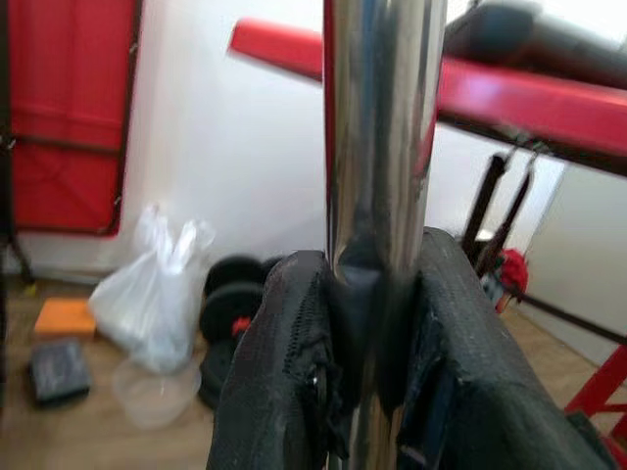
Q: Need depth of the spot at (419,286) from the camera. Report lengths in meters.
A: The depth is 0.072 m.
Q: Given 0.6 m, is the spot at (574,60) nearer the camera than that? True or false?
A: True
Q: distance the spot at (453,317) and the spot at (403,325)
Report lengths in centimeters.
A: Roughly 1.3 cm in a straight line.
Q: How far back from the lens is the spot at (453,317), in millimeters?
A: The spot at (453,317) sits about 62 mm away.
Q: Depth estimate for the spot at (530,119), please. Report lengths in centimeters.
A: The spot at (530,119) sits about 27.6 cm away.
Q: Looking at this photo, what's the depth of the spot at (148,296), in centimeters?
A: 96.2 cm or so.
